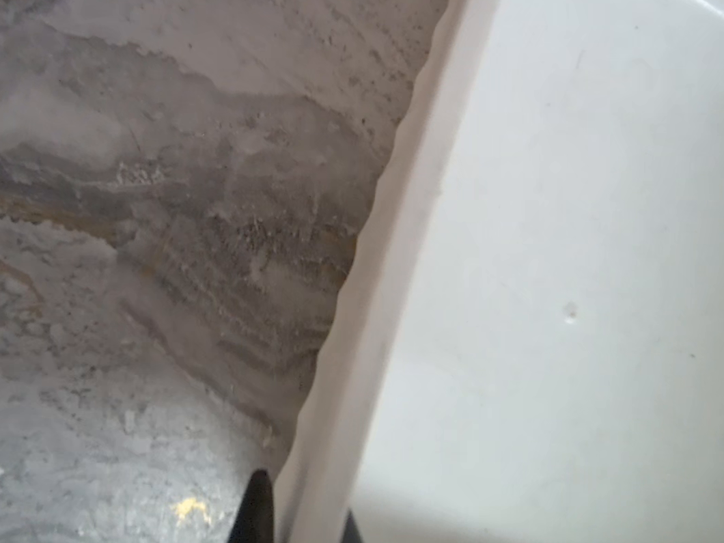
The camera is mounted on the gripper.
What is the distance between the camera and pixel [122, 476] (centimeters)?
12.3 centimeters
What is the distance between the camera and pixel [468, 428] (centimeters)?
16.5 centimeters
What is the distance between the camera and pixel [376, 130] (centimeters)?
14.0 centimeters
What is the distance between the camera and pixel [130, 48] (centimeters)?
10.8 centimeters
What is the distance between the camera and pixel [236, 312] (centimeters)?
13.0 centimeters
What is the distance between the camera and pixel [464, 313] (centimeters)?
16.1 centimeters
